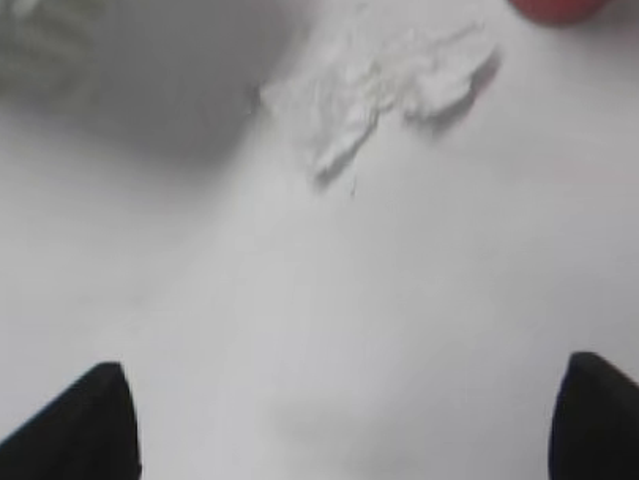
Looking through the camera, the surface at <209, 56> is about 350 mm away.
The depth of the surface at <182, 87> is 350 mm.
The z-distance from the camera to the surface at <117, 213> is 350 mm.
